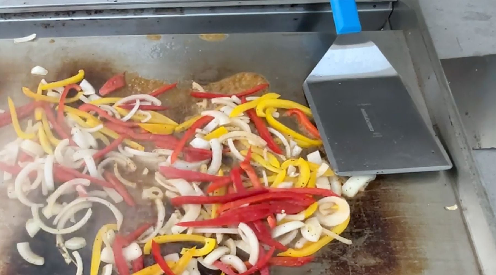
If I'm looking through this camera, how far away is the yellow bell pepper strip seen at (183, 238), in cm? Roughly 69.8 cm.
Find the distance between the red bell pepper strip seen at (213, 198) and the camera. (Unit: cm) Roughly 71.6 cm.
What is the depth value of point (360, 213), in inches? Roughly 28.8 in.
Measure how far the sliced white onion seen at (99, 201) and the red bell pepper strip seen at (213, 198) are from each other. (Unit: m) Roughly 0.121 m.
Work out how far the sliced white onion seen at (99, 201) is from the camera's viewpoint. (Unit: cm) Roughly 71.7 cm.
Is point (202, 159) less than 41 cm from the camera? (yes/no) No.
